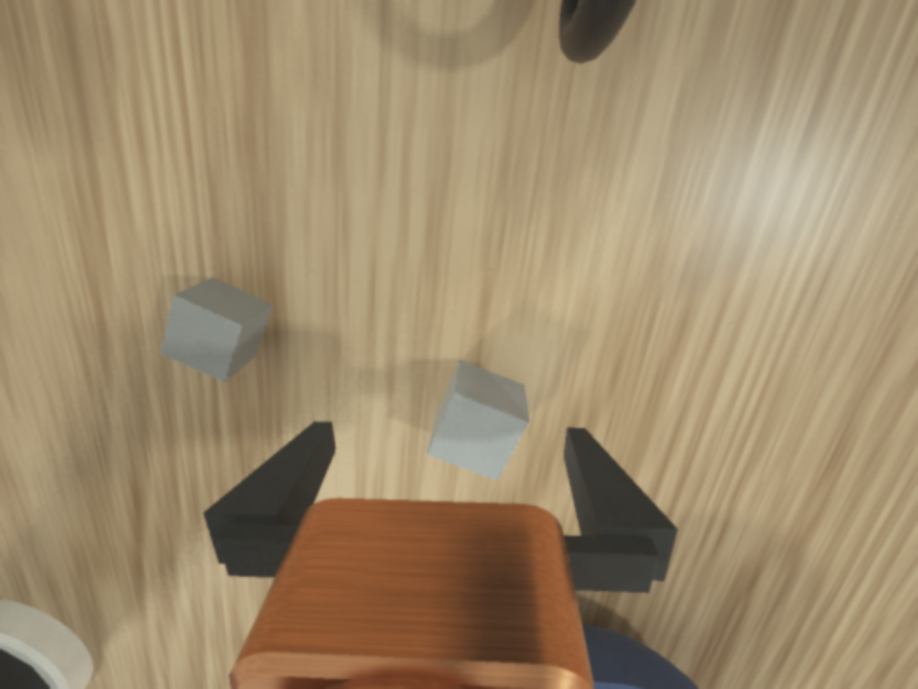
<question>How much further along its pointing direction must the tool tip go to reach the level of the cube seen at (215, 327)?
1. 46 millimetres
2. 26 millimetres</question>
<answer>2</answer>
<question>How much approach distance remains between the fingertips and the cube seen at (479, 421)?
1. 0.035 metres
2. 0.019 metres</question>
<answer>2</answer>
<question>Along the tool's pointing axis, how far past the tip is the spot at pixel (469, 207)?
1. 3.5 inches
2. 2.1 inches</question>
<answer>2</answer>
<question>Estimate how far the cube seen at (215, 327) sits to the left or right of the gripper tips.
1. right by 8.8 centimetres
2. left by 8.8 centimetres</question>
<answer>2</answer>
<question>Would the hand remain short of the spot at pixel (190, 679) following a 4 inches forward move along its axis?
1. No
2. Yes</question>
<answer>1</answer>
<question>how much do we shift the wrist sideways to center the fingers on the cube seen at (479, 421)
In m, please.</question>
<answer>right by 0.010 metres</answer>
